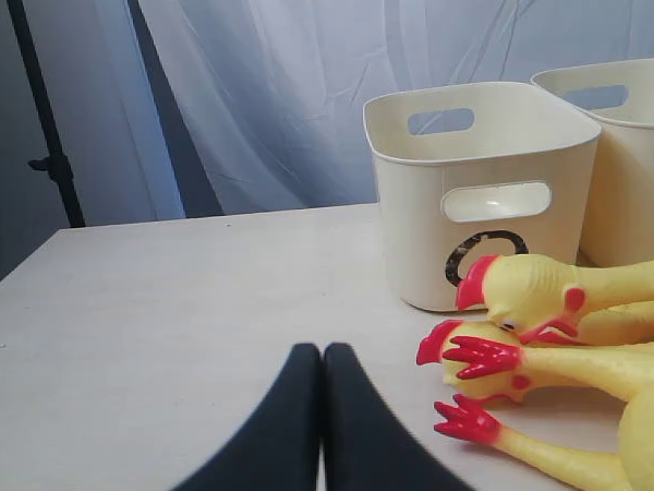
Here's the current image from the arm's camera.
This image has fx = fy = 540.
The distance from the gripper fingertips to the yellow rubber chicken at (628, 479) is what? Round it.
23cm.

